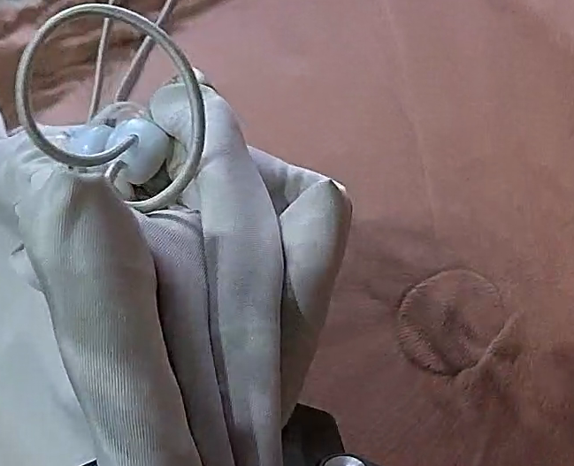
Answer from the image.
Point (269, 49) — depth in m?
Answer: 0.479 m
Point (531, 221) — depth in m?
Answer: 0.264 m
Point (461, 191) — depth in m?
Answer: 0.297 m
